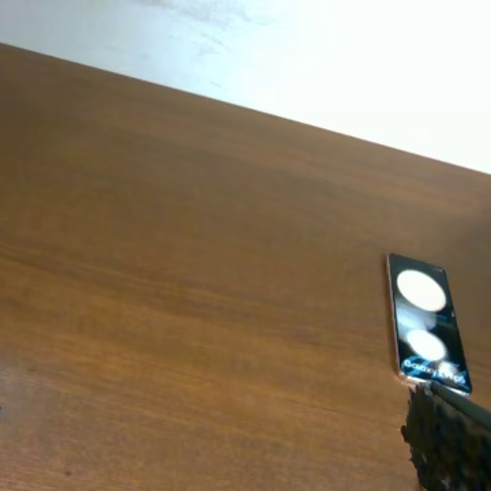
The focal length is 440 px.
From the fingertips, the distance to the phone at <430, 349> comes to 407 mm.
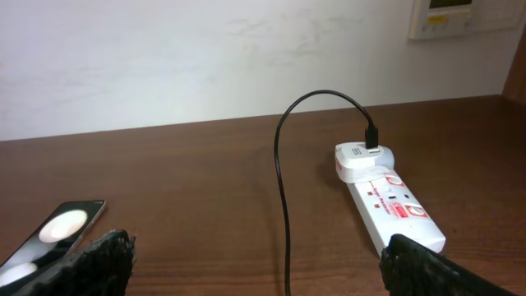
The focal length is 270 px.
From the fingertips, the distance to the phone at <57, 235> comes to 362 mm.
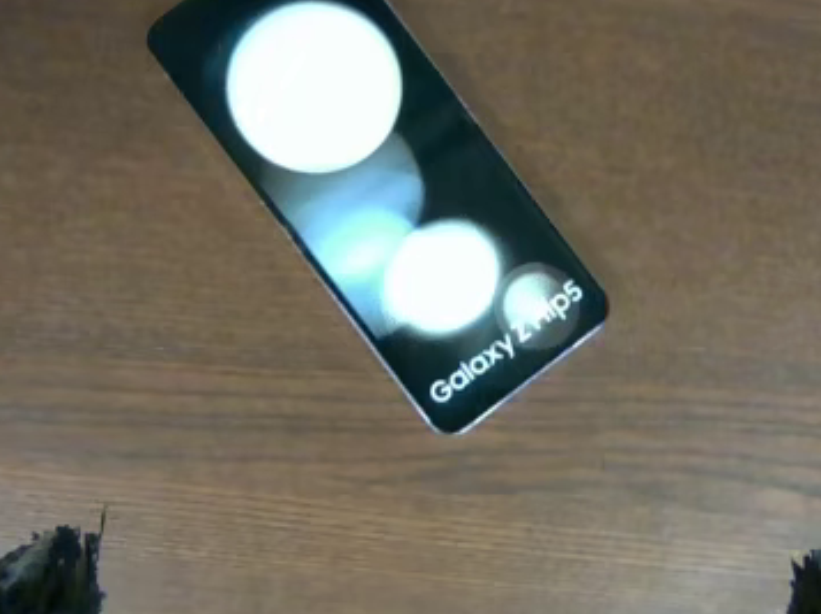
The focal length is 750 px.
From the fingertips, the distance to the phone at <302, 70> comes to 193 mm.
